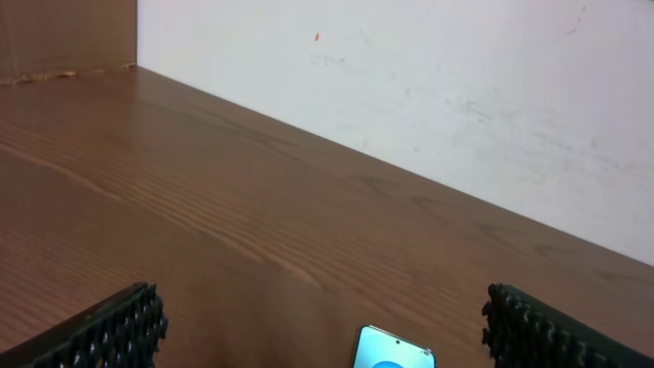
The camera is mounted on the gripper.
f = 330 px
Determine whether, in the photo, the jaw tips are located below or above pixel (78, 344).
above
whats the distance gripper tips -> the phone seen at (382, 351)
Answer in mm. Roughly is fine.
210 millimetres
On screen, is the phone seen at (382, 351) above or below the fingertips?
below
